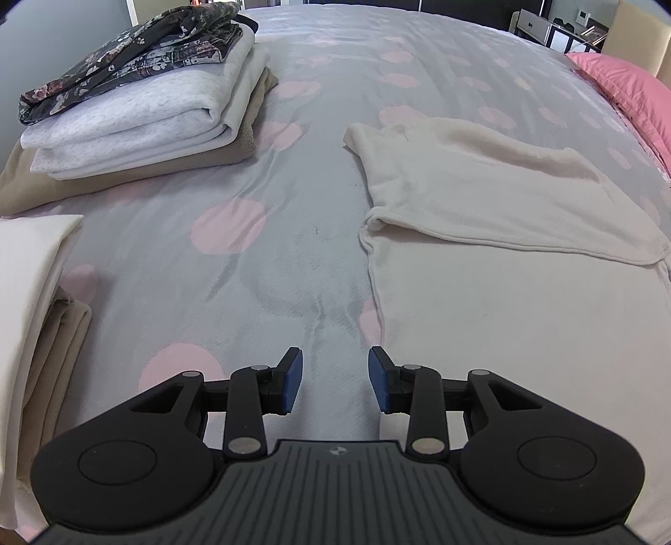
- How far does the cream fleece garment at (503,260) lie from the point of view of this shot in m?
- 0.268 m
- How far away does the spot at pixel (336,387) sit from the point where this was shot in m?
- 0.211 m
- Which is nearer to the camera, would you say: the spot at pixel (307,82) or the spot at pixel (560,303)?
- the spot at pixel (560,303)
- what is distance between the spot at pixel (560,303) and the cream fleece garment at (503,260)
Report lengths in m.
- 0.074 m
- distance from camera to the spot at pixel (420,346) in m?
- 0.225 m
